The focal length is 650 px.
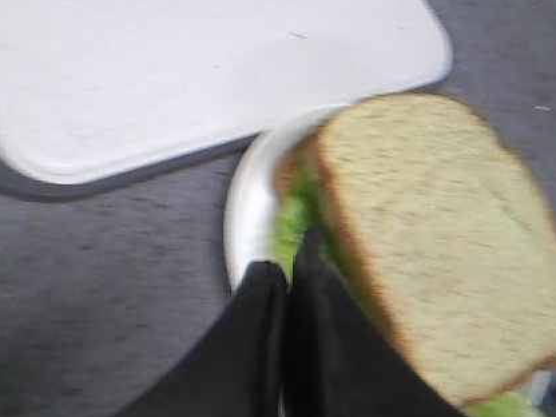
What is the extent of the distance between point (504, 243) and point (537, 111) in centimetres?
19.3

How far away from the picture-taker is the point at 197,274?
1.021ft

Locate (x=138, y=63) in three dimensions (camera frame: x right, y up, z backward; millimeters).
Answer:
(-72, 75, -335)

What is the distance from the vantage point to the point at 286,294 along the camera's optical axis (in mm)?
124

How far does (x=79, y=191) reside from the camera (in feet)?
0.988

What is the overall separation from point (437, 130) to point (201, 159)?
12.0cm

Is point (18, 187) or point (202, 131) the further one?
point (202, 131)

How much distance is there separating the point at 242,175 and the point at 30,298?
10.9 cm

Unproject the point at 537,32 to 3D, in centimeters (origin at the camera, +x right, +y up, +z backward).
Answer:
(20.3, 13.7, -50.1)

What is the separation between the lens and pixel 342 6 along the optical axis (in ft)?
1.357

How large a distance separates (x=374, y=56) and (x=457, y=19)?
0.100m

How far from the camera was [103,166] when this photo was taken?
0.306 meters

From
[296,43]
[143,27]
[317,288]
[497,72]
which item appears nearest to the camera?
[317,288]

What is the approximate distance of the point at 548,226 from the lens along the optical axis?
32.0cm

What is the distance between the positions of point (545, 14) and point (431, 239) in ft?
1.032

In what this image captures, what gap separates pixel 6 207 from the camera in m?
0.287

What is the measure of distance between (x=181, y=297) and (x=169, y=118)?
90mm

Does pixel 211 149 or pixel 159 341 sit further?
pixel 211 149

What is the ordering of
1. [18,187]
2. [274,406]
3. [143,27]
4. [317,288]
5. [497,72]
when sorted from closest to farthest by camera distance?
[274,406] → [317,288] → [18,187] → [143,27] → [497,72]

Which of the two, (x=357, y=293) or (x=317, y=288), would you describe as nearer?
(x=317, y=288)

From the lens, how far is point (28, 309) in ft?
0.907

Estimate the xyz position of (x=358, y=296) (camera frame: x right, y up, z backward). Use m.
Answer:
(0.036, -0.039, -0.292)

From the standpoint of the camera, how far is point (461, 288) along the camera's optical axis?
290 millimetres
